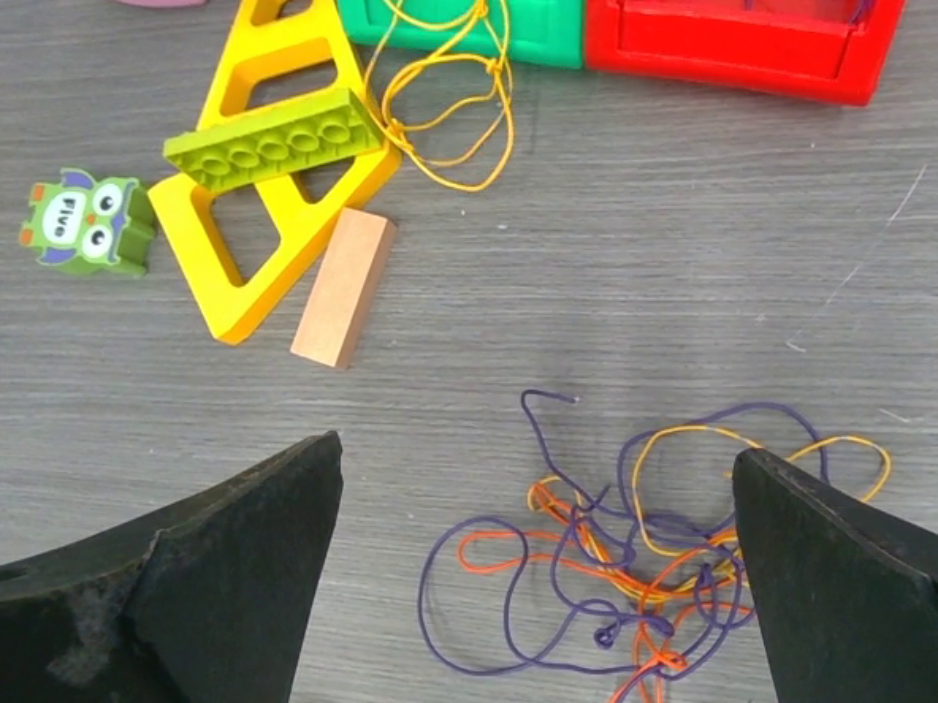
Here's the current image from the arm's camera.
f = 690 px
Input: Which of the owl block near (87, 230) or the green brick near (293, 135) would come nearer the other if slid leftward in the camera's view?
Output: The green brick.
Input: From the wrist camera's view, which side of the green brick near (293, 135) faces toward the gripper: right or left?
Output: Right.
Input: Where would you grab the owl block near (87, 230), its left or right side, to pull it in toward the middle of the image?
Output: Right.
